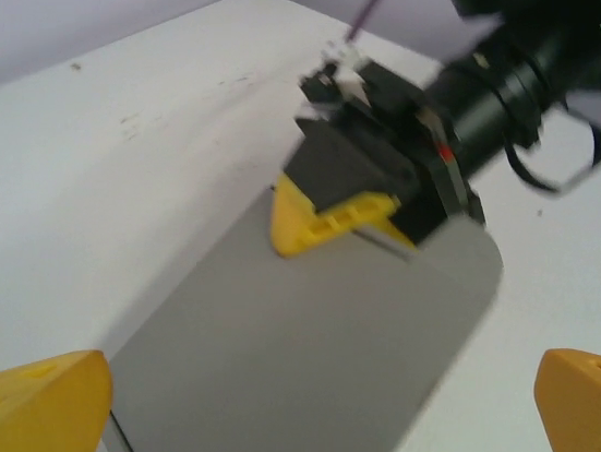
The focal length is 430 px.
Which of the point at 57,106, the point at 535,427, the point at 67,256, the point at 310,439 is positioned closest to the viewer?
the point at 310,439

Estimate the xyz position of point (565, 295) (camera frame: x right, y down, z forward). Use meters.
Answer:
(0.219, 0.057, 0.344)

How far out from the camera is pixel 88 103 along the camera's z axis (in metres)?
0.452

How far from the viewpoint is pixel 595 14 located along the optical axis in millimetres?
188

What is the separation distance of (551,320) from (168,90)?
0.440 meters

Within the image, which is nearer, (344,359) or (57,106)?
(344,359)

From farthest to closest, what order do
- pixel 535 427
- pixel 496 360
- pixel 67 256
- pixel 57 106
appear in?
pixel 57 106 > pixel 67 256 > pixel 496 360 > pixel 535 427

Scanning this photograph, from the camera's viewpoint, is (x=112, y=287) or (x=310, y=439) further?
(x=112, y=287)

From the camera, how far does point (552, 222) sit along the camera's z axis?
1.316ft

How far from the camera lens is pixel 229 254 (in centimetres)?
22.6

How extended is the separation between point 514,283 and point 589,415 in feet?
0.984

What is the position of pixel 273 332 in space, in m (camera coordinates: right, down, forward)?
(-0.012, 0.048, 0.197)

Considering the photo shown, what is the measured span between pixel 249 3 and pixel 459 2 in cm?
54.0

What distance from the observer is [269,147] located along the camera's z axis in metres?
0.434

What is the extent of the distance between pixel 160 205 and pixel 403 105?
0.816ft

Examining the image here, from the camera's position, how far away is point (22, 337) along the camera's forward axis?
285 mm

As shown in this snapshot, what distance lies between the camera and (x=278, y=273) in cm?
20.7

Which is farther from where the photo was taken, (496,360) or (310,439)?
(496,360)

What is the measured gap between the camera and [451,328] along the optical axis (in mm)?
175

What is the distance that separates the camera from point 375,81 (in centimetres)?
20.4

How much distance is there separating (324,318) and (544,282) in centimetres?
25.1

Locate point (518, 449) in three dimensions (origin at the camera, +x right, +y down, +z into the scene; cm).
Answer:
(13.6, 13.9, 26.3)

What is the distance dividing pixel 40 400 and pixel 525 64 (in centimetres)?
21.7
